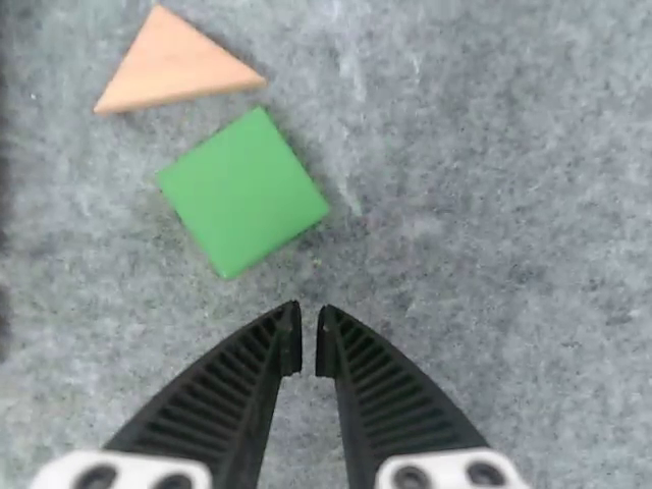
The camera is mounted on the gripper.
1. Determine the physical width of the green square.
Approximately 1.4 in.
